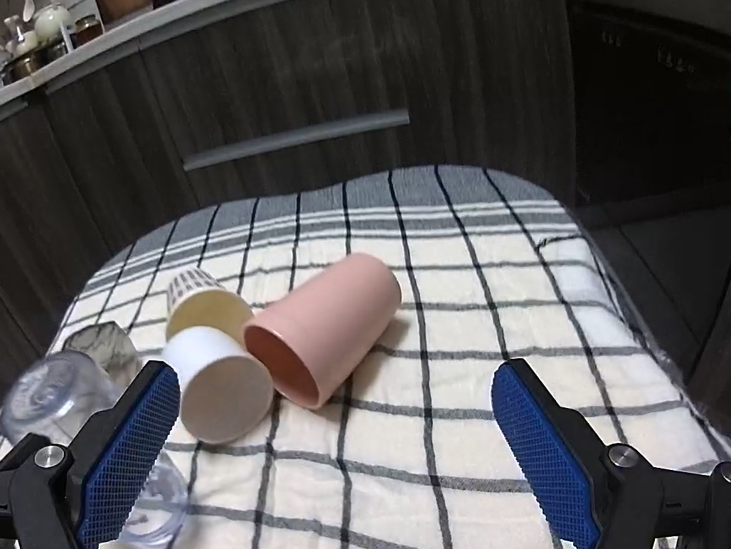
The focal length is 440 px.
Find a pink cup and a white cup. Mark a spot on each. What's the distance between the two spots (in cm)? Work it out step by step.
Pink cup: at (311, 340), depth ≈ 26.2 cm
White cup: at (223, 384), depth ≈ 26.3 cm
Gap across the image ≈ 6.4 cm
Depth gap = 26.3 − 26.2 = 0.1 cm
Total distance = √(gap across the image² + depth gap²) = √(6.4² + 0.1²) = 6.4 cm
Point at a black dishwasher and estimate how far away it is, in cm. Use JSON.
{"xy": [670, 63], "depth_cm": 45.1}
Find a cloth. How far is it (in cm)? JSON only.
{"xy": [373, 535], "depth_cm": 20.1}
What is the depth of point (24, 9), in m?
1.21
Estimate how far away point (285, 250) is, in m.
0.48
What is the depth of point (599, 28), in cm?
63.8
